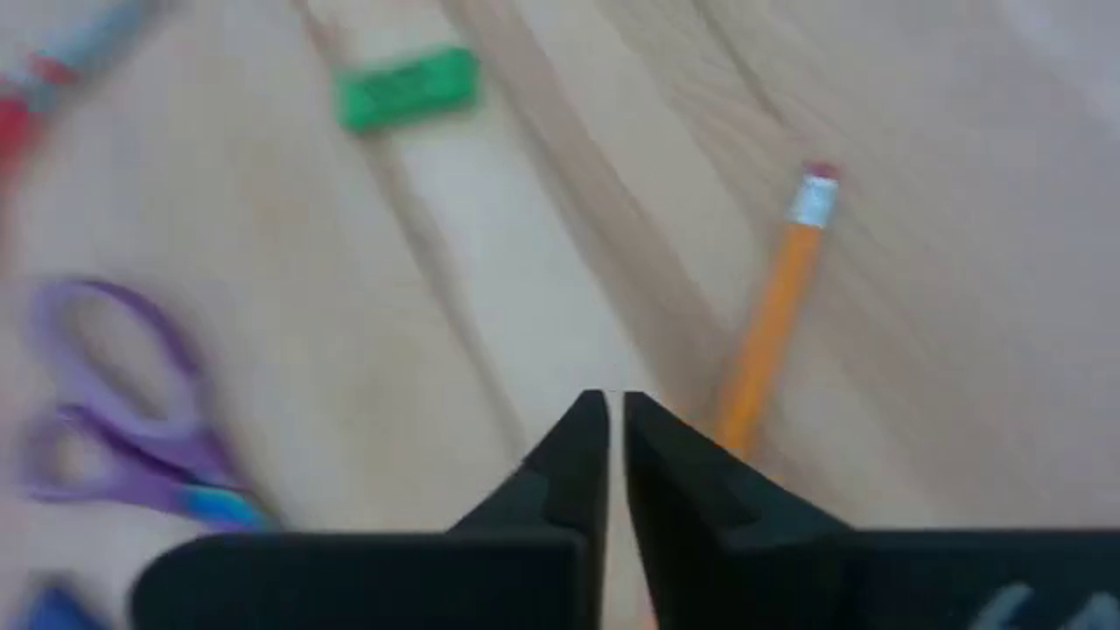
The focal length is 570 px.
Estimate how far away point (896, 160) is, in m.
0.158
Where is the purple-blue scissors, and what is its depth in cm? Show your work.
Pixel: (172, 475)
Opposite edges: (144, 504), (158, 308)
Size in pixels = √((158 - 144)² + (504 - 308)²) = 196 px
Actual size ≈ 6.6 cm
Distance = focal length × actual size / size in pixels = 570 × 6.6 / 196 = 19.2 cm
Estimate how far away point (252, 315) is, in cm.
19.2
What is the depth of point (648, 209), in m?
0.170
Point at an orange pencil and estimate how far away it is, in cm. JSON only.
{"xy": [748, 384], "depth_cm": 15.4}
